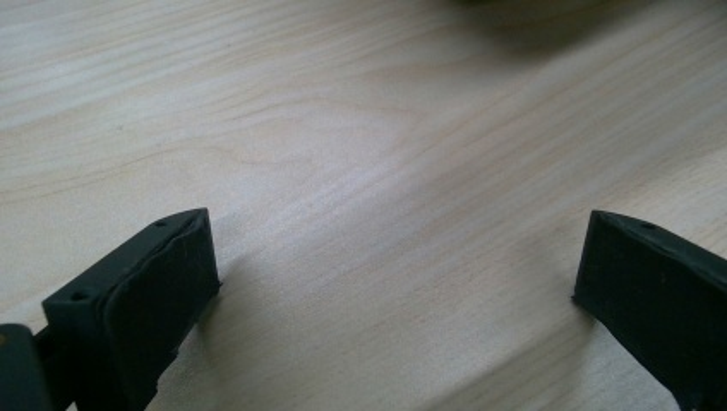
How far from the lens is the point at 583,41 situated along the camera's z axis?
13.6cm

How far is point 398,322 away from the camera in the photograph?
0.093m

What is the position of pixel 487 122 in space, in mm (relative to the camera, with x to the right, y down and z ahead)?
(40, -27, 120)

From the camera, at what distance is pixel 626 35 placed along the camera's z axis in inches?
5.42

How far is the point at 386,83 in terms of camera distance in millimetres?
127

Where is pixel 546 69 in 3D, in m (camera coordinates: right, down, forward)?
(0.064, -0.048, 0.130)

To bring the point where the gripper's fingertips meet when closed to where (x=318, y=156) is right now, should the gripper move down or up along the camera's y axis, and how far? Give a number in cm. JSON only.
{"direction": "up", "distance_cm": 2.2}

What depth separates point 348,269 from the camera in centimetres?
9.9

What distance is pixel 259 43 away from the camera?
0.445 ft

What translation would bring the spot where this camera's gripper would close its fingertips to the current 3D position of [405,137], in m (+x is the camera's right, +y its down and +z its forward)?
(0.004, -0.029, 0.004)

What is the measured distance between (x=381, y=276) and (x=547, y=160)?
2.49 inches

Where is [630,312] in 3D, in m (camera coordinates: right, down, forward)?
(0.052, 0.021, 0.072)

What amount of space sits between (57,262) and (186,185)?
0.126 feet

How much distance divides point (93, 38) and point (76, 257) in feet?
0.288

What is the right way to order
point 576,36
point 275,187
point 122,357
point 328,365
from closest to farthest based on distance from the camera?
point 122,357 < point 328,365 < point 275,187 < point 576,36

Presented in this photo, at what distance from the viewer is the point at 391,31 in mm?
139

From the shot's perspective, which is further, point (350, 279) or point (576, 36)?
point (576, 36)

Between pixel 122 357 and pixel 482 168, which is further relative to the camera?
pixel 482 168

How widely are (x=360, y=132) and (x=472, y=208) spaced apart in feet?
0.136

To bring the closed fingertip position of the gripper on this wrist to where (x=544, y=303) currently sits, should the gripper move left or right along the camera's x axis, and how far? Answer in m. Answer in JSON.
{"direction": "right", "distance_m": 0.037}

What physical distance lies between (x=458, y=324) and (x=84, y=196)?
0.367ft

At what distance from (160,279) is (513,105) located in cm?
11.3

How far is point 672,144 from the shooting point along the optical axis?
11.6 cm

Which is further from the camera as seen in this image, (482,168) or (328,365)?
(482,168)

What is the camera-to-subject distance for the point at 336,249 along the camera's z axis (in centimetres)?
10.1

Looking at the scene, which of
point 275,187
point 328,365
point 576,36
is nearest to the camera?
point 328,365

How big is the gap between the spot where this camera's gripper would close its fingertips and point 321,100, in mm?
50
